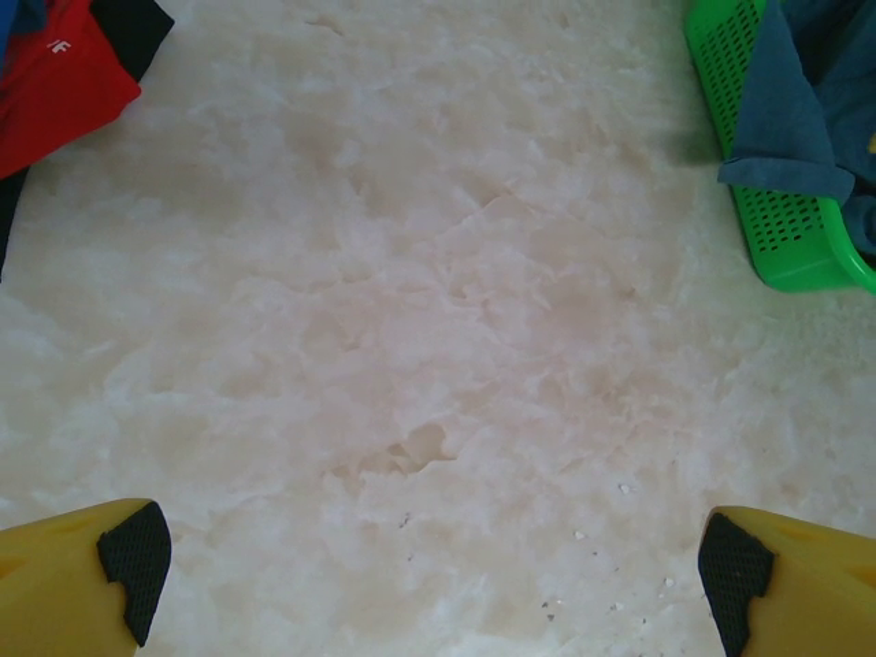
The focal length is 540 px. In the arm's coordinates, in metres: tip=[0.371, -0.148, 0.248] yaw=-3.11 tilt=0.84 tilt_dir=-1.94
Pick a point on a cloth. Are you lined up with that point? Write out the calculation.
Cloth: at (134, 26)
Where the gripper would land, going straight down: (266, 507)
Offset right in the image ≈ -0.104 m
Offset up in the image ≈ 0.273 m
Image right, in the arm's axes = (cos(yaw), sin(yaw)) = (cos(-3.11), sin(-3.11)) = (-1.000, -0.032)
Image up, in the arm's axes = (-sin(yaw), cos(yaw)) = (0.032, -1.000)
Move = offset right * image right + offset up * image up = -0.104 * (-1.000, -0.032) + 0.273 * (0.032, -1.000) = (0.113, -0.270) m
Target = tip + move = (0.371, -0.148) + (0.113, -0.270) = (0.484, -0.418) m
Length of the move = sqrt(0.113^2 + (-0.270)^2) = 0.293 m
Lined up (within 0.02 m)? 0.293 >= 0.02, so no
